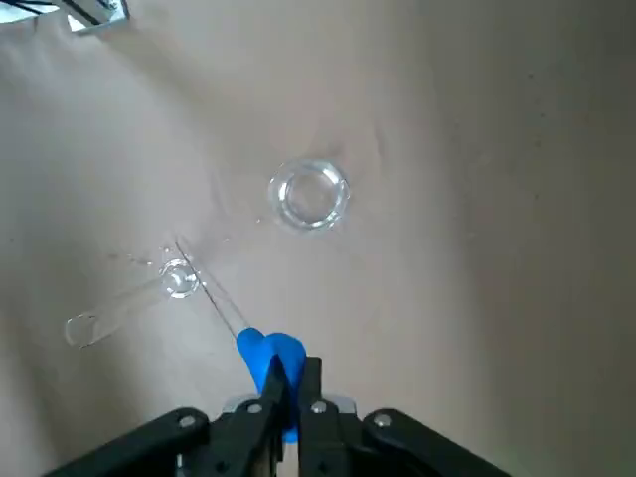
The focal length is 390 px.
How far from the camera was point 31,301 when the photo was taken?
594 mm

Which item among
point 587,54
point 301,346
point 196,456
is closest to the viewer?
point 196,456

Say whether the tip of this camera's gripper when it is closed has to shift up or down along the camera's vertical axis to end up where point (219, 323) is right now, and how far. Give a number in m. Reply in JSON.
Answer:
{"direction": "down", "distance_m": 0.074}

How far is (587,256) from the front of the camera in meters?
0.57

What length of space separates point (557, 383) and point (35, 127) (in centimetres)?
88.6

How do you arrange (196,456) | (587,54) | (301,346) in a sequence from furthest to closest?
(587,54) > (301,346) > (196,456)

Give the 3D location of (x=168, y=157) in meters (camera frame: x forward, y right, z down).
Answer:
(0.566, -0.223, -0.122)

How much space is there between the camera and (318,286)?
1.919ft

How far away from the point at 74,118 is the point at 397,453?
648mm

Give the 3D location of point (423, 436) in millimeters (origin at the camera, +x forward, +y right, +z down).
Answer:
(95, 26, 49)

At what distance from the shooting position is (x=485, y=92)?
1.802 feet

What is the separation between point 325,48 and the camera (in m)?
0.55

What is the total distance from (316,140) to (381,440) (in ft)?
1.66

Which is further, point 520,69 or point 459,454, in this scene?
point 520,69

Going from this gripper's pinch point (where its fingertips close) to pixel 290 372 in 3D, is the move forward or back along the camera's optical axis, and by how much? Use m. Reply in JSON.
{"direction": "back", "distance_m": 0.018}

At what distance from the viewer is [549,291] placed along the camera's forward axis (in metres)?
0.58

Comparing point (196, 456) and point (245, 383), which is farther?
point (245, 383)

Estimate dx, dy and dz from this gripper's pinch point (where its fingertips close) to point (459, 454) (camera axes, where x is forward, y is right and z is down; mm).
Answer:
(-68, 41, -5)

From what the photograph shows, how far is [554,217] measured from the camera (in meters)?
0.57

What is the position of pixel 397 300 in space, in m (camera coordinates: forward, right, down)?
(0.586, 0.120, 0.092)

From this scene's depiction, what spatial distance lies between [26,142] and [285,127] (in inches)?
15.25

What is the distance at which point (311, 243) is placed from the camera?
1.895 ft

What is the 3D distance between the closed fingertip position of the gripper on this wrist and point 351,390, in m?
0.49

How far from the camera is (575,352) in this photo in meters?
0.59

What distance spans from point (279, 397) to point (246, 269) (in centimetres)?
47.5

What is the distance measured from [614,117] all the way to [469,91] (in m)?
0.21
